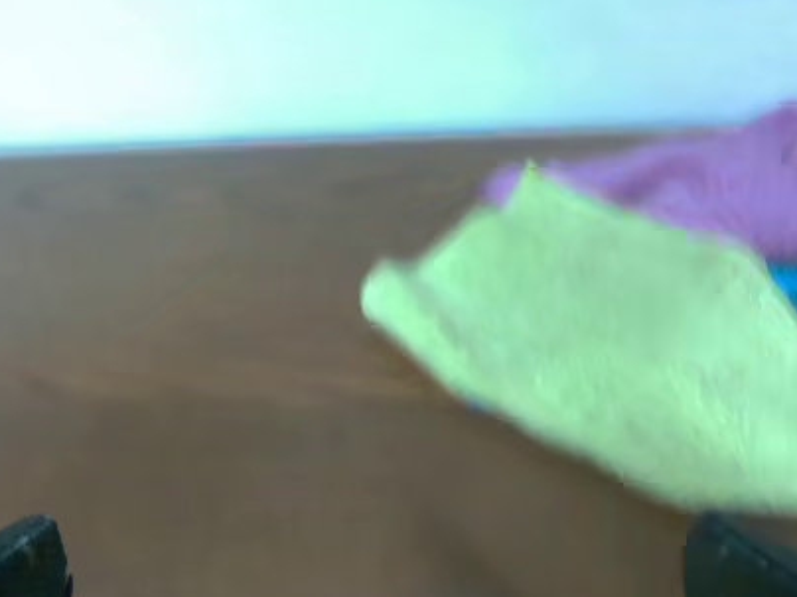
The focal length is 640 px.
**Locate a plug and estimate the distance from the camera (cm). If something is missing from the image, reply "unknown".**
unknown

**How far am I from the cloth seen at [667, 363], measured at the fingertips (cm)? If something is missing from the image, reply "unknown".**
Approximately 25.5 centimeters.

